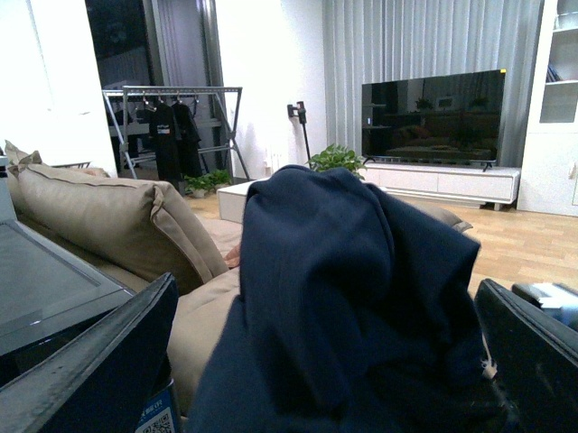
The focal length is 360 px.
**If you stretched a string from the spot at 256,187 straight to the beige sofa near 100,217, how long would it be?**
approximately 0.706 metres

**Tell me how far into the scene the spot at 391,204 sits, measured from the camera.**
approximately 0.174 metres

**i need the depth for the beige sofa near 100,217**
approximately 0.788 metres

